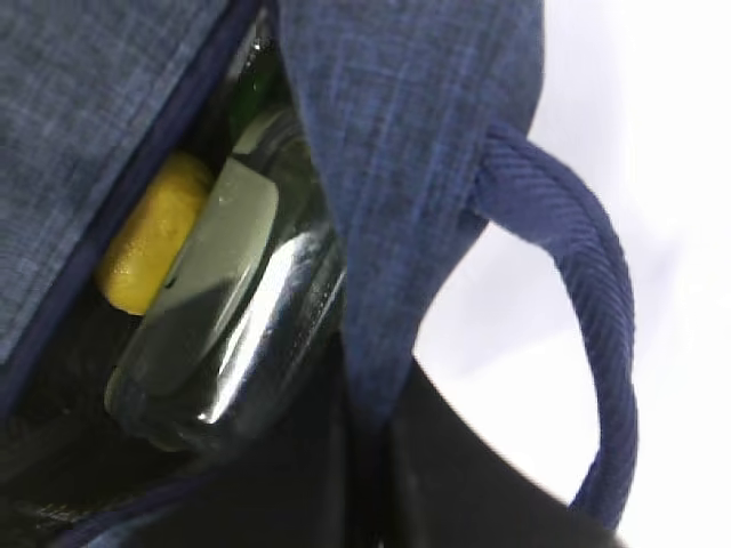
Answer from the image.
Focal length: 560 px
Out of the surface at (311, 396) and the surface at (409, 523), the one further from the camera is the surface at (311, 396).
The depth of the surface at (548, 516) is 6.1 centimetres.
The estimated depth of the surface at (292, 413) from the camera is 8.6 centimetres.
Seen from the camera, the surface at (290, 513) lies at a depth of 6.2 centimetres.
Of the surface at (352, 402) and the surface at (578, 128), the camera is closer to the surface at (352, 402).
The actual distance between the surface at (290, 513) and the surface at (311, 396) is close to 3.0 centimetres.
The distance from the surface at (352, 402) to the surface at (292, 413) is 1.0 centimetres.
